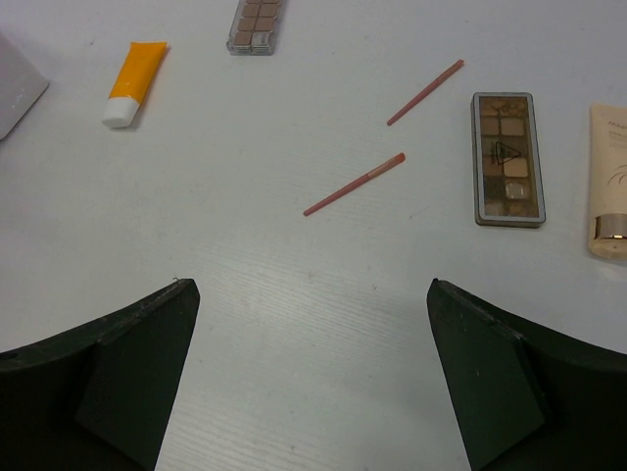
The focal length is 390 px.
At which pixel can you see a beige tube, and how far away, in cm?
[612, 181], 28.9 cm

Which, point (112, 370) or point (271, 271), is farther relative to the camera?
point (271, 271)

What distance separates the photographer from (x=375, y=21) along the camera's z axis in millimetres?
413

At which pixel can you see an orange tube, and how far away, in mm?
(133, 82), 406 mm

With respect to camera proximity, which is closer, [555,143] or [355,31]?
[555,143]

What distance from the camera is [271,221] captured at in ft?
1.13

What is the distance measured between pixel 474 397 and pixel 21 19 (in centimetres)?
66.3

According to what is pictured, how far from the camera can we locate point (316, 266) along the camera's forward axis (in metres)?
0.32

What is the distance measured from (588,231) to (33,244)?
0.49 metres

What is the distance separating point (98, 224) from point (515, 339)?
379 mm

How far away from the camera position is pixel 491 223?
0.31 m

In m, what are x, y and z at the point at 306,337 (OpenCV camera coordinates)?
(-0.003, 0.081, 0.304)

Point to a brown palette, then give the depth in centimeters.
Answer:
[506,157], 32.9 centimeters

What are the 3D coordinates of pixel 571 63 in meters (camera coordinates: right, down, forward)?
(0.247, -0.161, 0.361)

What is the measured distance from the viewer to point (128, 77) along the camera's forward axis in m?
0.41

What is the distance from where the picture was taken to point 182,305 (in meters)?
0.13

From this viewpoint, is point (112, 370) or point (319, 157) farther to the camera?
point (319, 157)

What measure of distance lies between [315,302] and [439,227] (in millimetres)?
120

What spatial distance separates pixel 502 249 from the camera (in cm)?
30.8

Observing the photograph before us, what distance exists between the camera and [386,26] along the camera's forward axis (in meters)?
0.41
